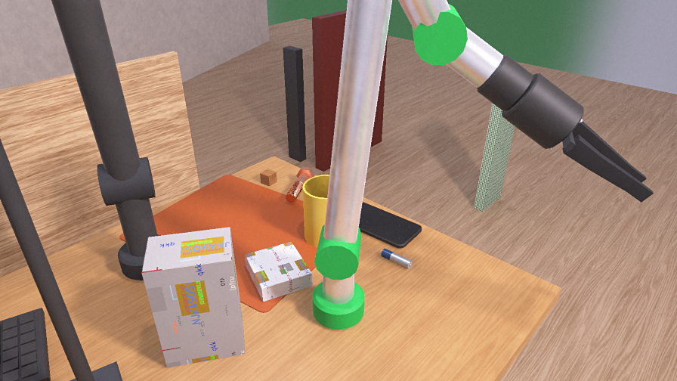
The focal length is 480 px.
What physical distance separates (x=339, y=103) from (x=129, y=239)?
39.8cm

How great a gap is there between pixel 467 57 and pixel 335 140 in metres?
0.16

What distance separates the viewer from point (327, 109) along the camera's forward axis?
2.77m

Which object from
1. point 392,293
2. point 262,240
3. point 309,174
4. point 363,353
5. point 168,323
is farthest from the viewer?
point 309,174

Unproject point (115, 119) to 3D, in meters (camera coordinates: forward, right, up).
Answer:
(0.589, -0.272, 0.086)

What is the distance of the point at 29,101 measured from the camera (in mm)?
1002

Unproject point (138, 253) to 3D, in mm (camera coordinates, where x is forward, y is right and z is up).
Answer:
(712, -295, -93)

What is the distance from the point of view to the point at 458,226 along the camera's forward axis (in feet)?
8.09

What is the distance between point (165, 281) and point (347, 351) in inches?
9.51

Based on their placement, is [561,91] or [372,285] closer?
[561,91]

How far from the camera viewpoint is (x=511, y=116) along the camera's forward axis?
20.24 inches

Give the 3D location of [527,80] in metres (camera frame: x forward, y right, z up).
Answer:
(0.500, 0.195, 0.114)

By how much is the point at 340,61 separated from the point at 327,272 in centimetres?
227.1

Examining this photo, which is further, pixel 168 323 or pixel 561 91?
pixel 168 323

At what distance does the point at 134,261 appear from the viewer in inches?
27.82

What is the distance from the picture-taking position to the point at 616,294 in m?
2.04

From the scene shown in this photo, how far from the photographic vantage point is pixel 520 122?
0.51 m

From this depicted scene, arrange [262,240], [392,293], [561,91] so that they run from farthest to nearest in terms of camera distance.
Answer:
[262,240] → [392,293] → [561,91]

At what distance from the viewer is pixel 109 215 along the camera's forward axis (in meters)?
1.23

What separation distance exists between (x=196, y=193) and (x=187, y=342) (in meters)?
0.41

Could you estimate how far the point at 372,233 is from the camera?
81.3 centimetres

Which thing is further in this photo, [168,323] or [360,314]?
[360,314]

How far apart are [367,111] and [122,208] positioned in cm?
39.0
